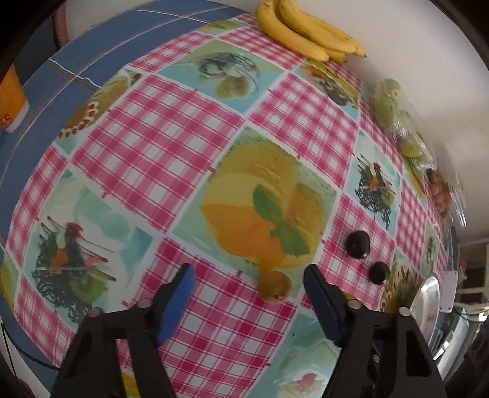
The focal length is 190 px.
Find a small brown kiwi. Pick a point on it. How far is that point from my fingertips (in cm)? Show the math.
Where the fingertips would meet: pixel (247, 264), depth ~ 13.1 cm
Small brown kiwi: pixel (273, 286), depth ~ 12.0 cm
Forward = object depth - fingertip depth = 12.0 - 13.1 = -1.1 cm
Right of the fingertips ~ 1.8 cm
Down from the fingertips ~ 1.3 cm
Total distance = sqrt(forward**2 + right**2 + down**2) = sqrt((-1.1)**2 + 1.8**2 + 1.3**2) = 2.5 cm
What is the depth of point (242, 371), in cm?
11.7
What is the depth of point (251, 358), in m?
0.122
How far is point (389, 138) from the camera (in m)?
0.244
